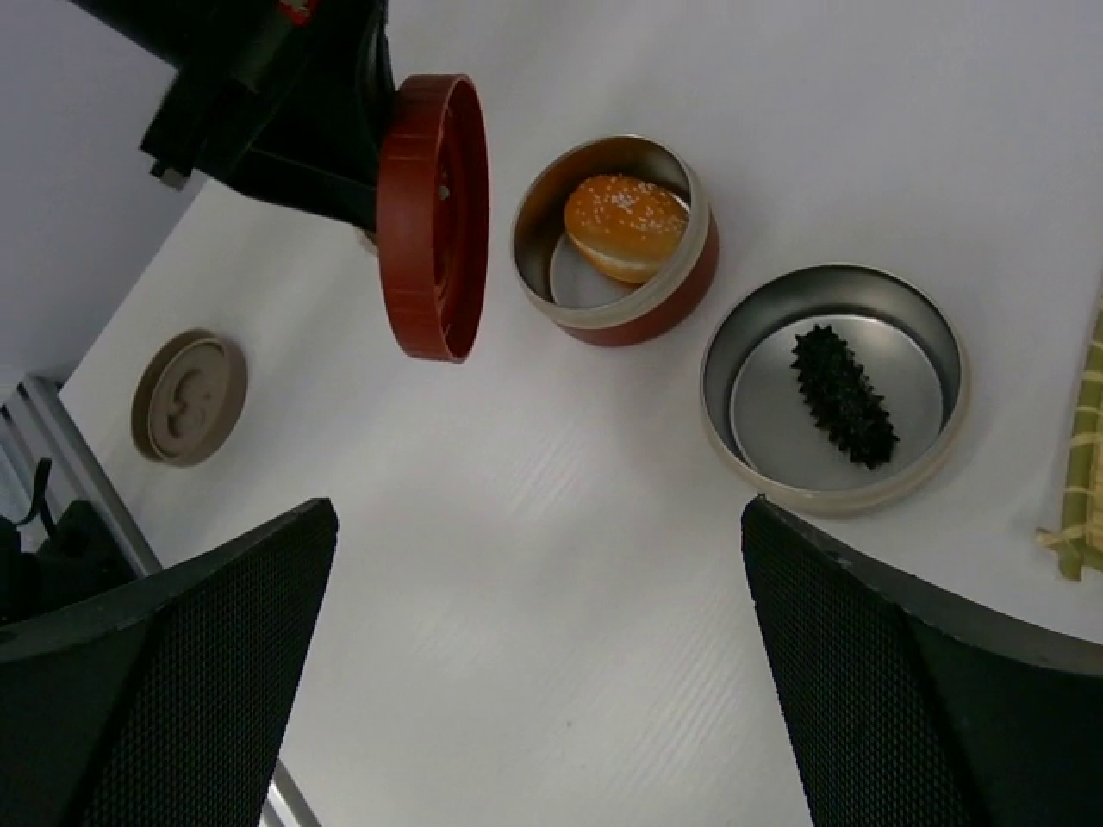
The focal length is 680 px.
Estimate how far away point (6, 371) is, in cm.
68.7
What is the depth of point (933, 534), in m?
0.306
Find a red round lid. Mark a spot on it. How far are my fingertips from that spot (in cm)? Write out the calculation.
Where the fingertips would meet: pixel (534, 511), depth ≈ 14.9 cm
Red round lid: pixel (435, 173), depth ≈ 23.0 cm
Forward = object depth - fingertip depth = 23.0 - 14.9 = 8.1 cm
Right of the fingertips ≈ -3.6 cm
Down from the fingertips ≈ -10.4 cm
Straight-line distance = √(forward² + right² + down²) = √(8.1² + (-3.6)² + (-10.4)²) = 13.7 cm
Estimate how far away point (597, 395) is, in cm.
40.3
